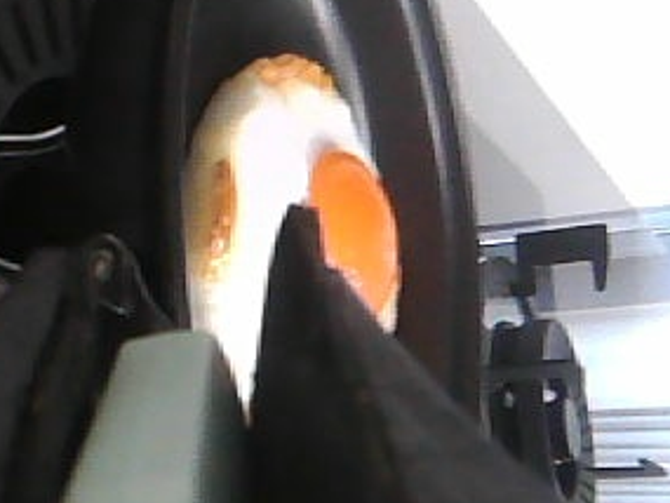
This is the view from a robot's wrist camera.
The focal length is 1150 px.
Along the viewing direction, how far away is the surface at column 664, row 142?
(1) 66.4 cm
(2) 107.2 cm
(2)

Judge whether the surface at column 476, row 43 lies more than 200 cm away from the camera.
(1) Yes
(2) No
(2)

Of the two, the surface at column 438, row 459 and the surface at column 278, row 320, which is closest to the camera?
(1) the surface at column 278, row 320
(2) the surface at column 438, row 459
(2)

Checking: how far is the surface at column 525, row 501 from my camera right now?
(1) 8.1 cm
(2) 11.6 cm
(1)

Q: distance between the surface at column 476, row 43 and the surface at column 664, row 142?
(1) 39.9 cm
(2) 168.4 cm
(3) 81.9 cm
(1)

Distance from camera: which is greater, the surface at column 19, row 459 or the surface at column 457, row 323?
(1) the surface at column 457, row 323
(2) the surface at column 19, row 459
(1)

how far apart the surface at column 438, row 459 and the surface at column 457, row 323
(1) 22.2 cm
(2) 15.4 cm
(1)

